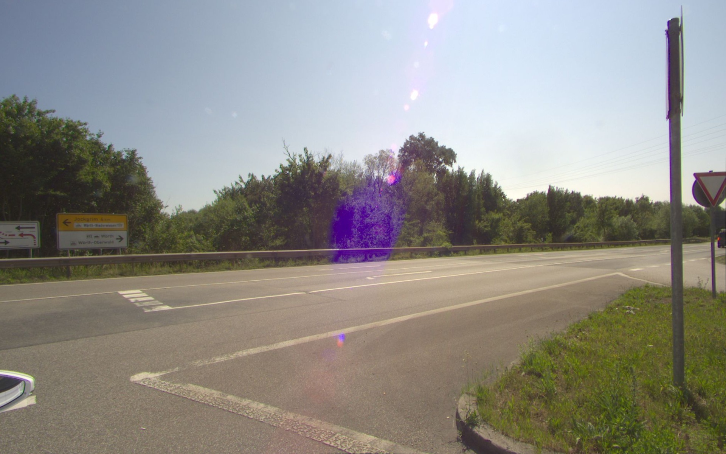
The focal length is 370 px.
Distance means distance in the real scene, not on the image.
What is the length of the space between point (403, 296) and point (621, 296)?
16.4ft

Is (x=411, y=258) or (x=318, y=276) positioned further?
(x=411, y=258)

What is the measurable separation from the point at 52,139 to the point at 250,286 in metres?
12.8

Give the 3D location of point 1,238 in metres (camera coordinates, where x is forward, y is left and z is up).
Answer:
(12.50, 12.17, -0.13)

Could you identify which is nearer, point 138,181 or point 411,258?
point 138,181

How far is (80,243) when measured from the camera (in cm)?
1395

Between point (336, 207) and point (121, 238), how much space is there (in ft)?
40.5

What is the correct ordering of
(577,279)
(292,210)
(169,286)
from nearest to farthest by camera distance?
(169,286) < (577,279) < (292,210)

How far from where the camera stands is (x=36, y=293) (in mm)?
9670

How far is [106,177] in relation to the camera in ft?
57.9

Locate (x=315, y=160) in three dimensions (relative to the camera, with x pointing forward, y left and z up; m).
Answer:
(23.73, 3.07, 4.48)

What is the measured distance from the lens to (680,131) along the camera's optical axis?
3126 millimetres

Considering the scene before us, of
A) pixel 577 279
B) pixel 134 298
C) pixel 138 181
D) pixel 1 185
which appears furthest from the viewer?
pixel 138 181

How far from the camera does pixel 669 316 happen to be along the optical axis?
6518mm

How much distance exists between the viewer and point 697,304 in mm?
7666

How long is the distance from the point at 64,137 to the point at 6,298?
12565 millimetres

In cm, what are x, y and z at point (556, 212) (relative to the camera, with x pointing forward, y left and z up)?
(6681, -3464, 367)

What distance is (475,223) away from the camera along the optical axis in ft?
162

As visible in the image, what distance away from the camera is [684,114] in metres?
3.10

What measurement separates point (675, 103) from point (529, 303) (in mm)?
5870

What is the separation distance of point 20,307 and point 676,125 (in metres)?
11.1

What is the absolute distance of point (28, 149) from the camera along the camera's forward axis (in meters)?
14.7

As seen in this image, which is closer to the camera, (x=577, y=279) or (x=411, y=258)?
(x=577, y=279)
